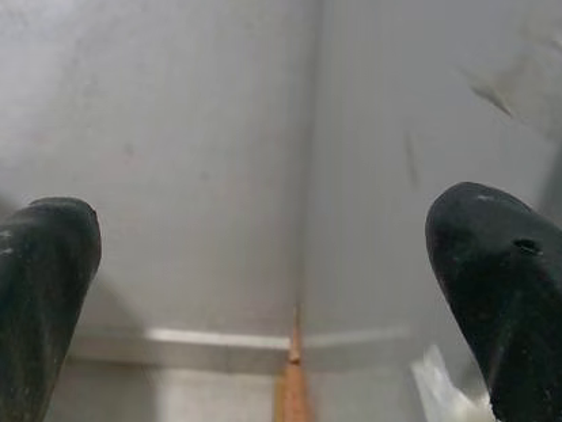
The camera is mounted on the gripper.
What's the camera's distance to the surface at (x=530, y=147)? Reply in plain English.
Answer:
155 mm or so.
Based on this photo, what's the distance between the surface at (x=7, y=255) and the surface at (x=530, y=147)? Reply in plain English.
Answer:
Roughly 137 mm.
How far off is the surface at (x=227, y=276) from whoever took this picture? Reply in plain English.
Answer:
Close to 823 mm.
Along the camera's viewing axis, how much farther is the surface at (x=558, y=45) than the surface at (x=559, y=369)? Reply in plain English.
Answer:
The surface at (x=558, y=45) is 72 mm farther back.
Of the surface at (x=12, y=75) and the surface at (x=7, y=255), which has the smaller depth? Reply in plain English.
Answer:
It's the surface at (x=7, y=255).
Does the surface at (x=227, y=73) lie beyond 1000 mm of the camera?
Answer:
No
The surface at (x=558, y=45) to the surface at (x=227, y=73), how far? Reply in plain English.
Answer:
About 496 mm, straight-line.
